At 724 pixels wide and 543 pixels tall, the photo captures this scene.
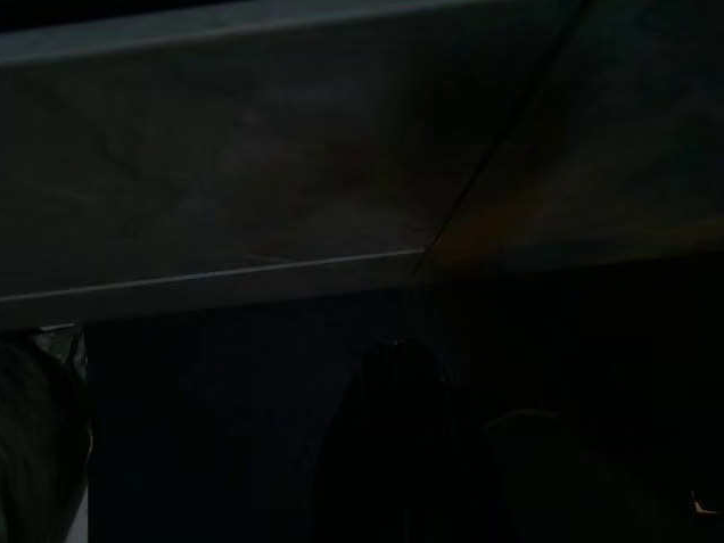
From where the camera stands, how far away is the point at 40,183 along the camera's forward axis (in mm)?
124

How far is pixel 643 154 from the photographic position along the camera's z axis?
0.472 feet

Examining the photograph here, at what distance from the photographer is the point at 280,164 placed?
13.4cm

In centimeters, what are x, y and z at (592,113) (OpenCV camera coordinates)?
(6.1, -4.2, 12.1)

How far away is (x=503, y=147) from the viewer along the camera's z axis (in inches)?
5.36

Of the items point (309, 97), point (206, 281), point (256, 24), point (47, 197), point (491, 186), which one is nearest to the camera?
point (256, 24)

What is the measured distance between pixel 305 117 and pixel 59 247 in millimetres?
125

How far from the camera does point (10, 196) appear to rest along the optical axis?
125mm

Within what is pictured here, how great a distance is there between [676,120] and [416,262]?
0.173m

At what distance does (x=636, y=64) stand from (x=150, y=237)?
16.3 cm

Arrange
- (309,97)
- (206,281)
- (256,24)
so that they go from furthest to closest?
(206,281)
(309,97)
(256,24)

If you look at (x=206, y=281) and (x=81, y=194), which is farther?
(x=206, y=281)

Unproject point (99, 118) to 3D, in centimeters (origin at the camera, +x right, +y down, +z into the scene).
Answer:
(-5.9, -3.5, 10.4)

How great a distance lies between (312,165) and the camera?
138mm

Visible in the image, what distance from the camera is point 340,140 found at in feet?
0.408

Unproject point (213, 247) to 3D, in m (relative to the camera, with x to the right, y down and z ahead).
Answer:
(-0.064, -0.010, 0.201)

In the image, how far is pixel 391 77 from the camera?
100 mm

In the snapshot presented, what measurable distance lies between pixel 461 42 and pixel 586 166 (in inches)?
3.48

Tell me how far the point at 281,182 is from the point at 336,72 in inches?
2.06

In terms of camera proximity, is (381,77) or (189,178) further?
(189,178)

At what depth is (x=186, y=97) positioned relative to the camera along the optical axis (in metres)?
0.100

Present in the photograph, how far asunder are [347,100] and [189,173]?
5.5 centimetres

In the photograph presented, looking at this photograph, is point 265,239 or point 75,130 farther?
point 265,239
